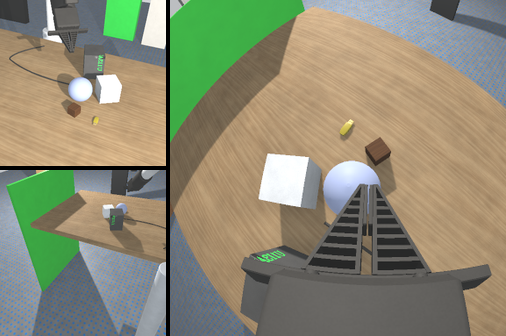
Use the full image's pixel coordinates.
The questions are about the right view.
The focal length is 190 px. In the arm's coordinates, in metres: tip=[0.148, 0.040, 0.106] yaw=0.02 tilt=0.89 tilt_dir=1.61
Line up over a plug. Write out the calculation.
Plug: pixel (346, 127)
Spot straight below the gripper: (370, 201)
Error right in the picture ~ -0.037 m
Error up in the picture ~ 0.108 m
Picture right, in the arm's axes = (cos(yaw), sin(yaw)) = (cos(0.02), sin(0.02)) = (1.000, 0.020)
Picture up, in the arm's axes = (-sin(yaw), cos(yaw)) = (-0.020, 1.000)
Move = error right * picture right + error up * picture up = -0.037 * (1.000, 0.020) + 0.108 * (-0.020, 1.000) = (-0.039, 0.107) m
New position = tip + move = (0.148, 0.040) + (-0.039, 0.107) = (0.109, 0.147) m
Length of the move = sqrt((-0.039)**2 + 0.107**2) = 0.114 m
Lined up already (within 0.02 m)? 0.114 >= 0.02, so no
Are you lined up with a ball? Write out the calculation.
Ball: pixel (346, 183)
Spot straight below the gripper: (370, 201)
Error right in the picture ~ -0.023 m
Error up in the picture ~ 0.015 m
Picture right, in the arm's axes = (cos(yaw), sin(yaw)) = (cos(0.02), sin(0.02)) = (1.000, 0.020)
Picture up, in the arm's axes = (-sin(yaw), cos(yaw)) = (-0.020, 1.000)
Move = error right * picture right + error up * picture up = -0.023 * (1.000, 0.020) + 0.015 * (-0.020, 1.000) = (-0.023, 0.015) m
New position = tip + move = (0.148, 0.040) + (-0.023, 0.015) = (0.125, 0.055) m
Length of the move = sqrt((-0.023)**2 + 0.015**2) = 0.027 m
Lined up (within 0.02 m)? 0.027 >= 0.02, so no
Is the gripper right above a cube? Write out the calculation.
Cube: pixel (377, 151)
Spot straight below the gripper: (370, 201)
Error right in the picture ~ 0.007 m
Error up in the picture ~ 0.065 m
Picture right, in the arm's axes = (cos(yaw), sin(yaw)) = (cos(0.02), sin(0.02)) = (1.000, 0.020)
Picture up, in the arm's axes = (-sin(yaw), cos(yaw)) = (-0.020, 1.000)
Move = error right * picture right + error up * picture up = 0.007 * (1.000, 0.020) + 0.065 * (-0.020, 1.000) = (0.006, 0.065) m
New position = tip + move = (0.148, 0.040) + (0.006, 0.065) = (0.154, 0.105) m
Length of the move = sqrt(0.006**2 + 0.065**2) = 0.065 m
Lined up (within 0.02 m)? 0.065 >= 0.02, so no
